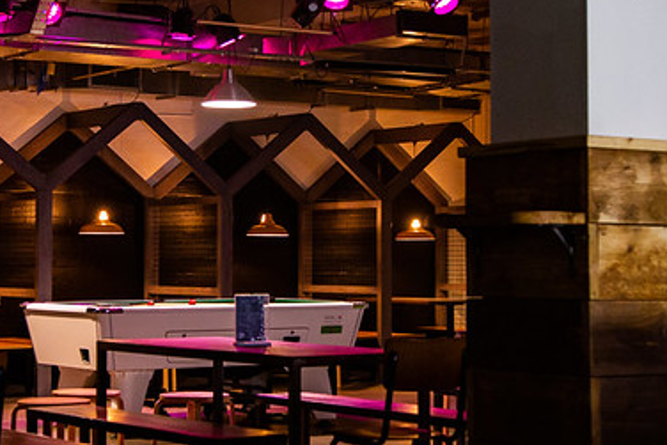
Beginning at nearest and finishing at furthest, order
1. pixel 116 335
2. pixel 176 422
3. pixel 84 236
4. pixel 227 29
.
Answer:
pixel 176 422, pixel 116 335, pixel 227 29, pixel 84 236

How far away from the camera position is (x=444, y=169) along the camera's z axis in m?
16.6

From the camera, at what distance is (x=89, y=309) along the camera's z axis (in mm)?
10384

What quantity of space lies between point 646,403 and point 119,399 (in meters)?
5.08

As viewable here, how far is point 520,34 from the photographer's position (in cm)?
589

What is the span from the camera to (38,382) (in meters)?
11.9

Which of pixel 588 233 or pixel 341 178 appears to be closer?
pixel 588 233

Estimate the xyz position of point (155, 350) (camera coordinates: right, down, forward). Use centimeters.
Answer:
(-84, 61, 710)

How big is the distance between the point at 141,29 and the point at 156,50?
0.31 metres

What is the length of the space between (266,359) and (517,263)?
1.54m

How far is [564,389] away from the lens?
5431 millimetres

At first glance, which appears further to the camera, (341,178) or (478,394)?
(341,178)

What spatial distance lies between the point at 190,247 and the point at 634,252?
10162 millimetres

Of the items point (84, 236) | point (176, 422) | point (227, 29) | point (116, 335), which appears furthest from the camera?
point (84, 236)

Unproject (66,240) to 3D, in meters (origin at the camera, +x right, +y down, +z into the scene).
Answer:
(-2.66, 0.18, 14.84)

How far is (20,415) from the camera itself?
12.3m

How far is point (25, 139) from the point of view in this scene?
1434 cm

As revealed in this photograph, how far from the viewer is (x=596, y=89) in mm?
5622

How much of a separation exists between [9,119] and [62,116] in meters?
0.55

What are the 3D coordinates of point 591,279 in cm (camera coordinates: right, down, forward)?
(90, 20, 536)

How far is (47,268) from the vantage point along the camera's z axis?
12.2 meters

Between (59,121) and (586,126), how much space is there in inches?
380

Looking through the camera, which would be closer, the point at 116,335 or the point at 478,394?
the point at 478,394
